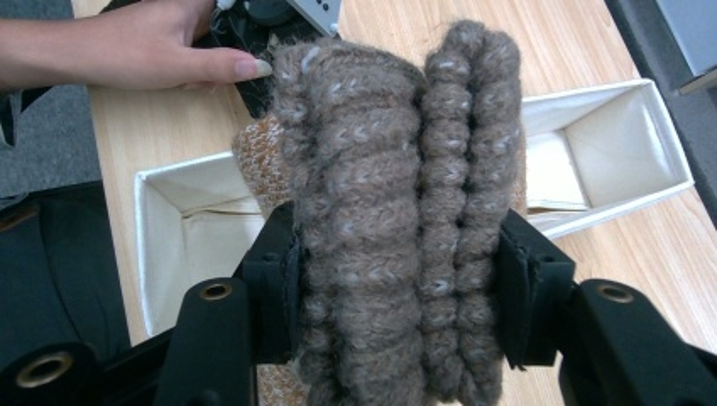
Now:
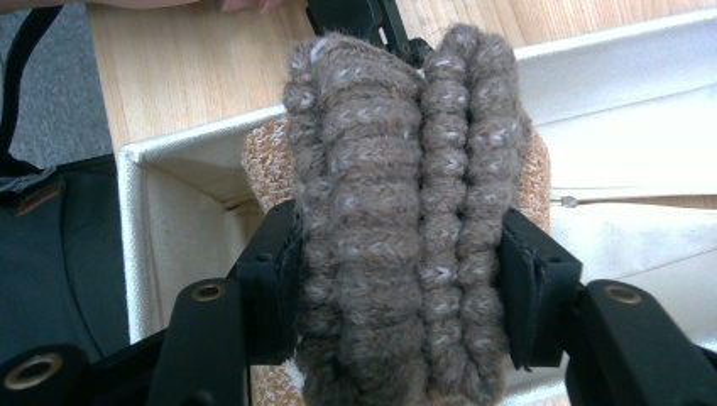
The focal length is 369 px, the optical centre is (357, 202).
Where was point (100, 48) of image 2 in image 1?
[96, 111]
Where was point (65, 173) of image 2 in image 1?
[37, 198]
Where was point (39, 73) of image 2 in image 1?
out of view
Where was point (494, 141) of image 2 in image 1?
moved
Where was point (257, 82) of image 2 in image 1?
[207, 134]
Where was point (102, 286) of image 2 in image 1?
[79, 280]
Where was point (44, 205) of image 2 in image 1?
[26, 222]
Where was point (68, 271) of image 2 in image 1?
[51, 269]
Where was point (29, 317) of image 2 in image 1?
[19, 303]
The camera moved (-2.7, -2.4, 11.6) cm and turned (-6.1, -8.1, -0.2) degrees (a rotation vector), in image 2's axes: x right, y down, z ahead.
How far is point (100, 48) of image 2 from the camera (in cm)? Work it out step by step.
In image 1: (96, 111)
Lens distortion: small
Corrected for the turn = (96, 111) rotated by (6.1, 8.1, 0.2) degrees = (161, 77)
Parallax in x = 161 − 100 = 61 px
Pixels from centre = 161 − 357 = -196 px
Depth = (focal length × move right − pixels from centre × move ahead) / parallax = (369 × (-2.7) − (-196) × 11.6) / 61 = (-996.3 − (-2273.6)) / 61 = 1277.3 / 61 = 20.9 cm
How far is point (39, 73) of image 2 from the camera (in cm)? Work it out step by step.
In image 1: out of view, so can't triangulate
Estimated depth ≈ 77.7 cm
